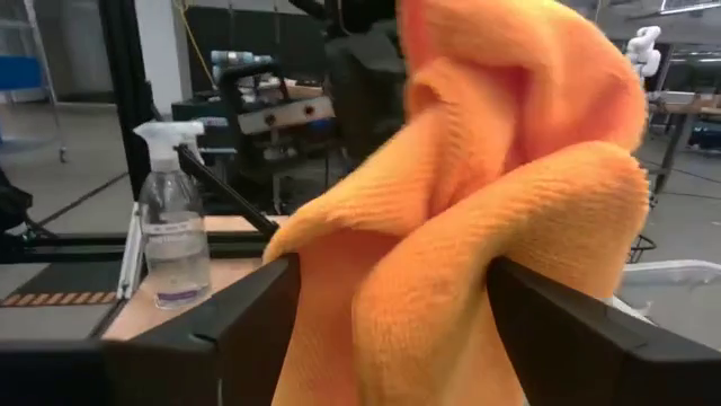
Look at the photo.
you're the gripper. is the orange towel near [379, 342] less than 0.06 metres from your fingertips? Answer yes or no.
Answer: yes
